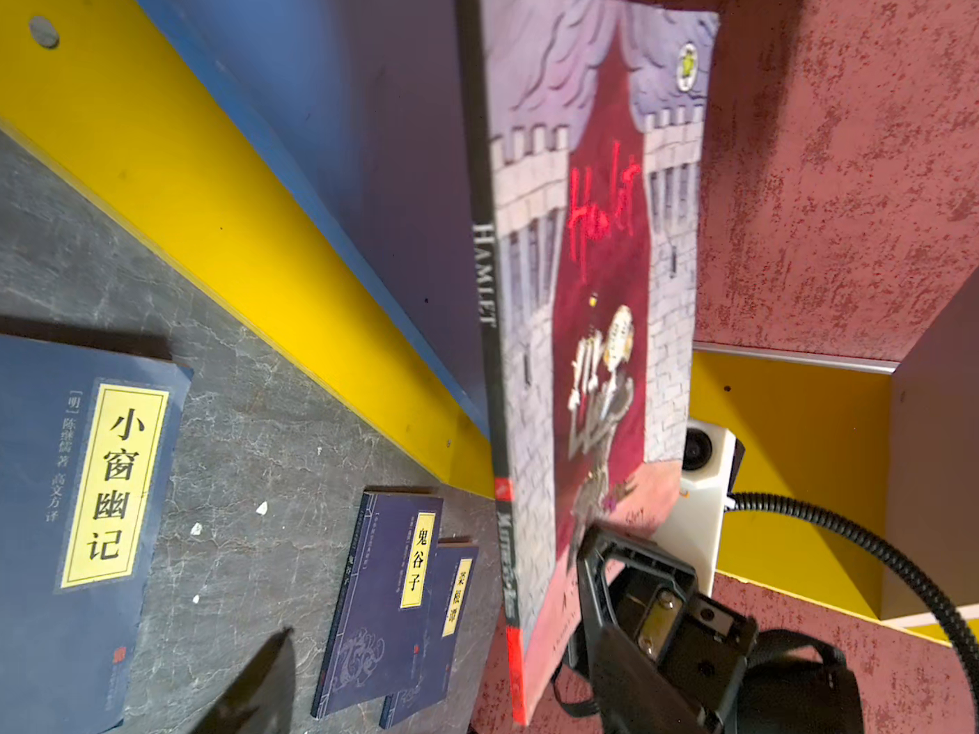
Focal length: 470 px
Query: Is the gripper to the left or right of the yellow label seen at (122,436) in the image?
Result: right
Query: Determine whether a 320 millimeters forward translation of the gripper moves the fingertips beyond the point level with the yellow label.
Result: yep
